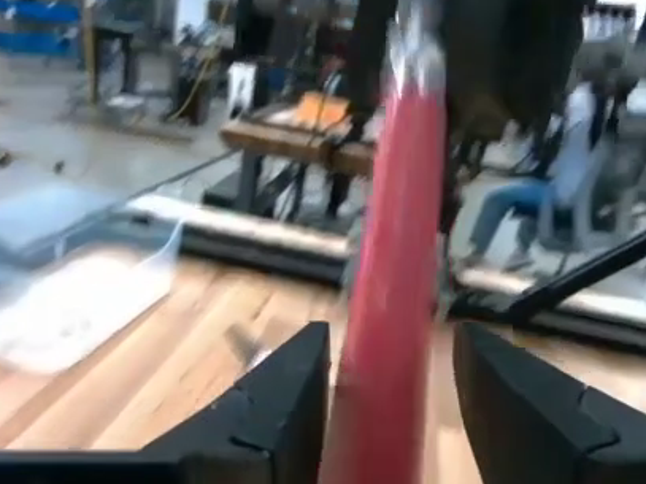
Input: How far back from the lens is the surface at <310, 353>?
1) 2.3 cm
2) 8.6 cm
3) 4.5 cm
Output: 2)
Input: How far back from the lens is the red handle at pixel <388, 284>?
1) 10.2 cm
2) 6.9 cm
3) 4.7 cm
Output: 1)
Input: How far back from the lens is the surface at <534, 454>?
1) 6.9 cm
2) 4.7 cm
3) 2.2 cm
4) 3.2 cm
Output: 1)
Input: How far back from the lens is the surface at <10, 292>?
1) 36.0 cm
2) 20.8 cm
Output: 1)
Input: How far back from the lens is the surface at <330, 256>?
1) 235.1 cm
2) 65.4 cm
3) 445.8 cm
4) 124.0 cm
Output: 2)
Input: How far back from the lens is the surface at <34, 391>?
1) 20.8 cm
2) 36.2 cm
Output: 2)
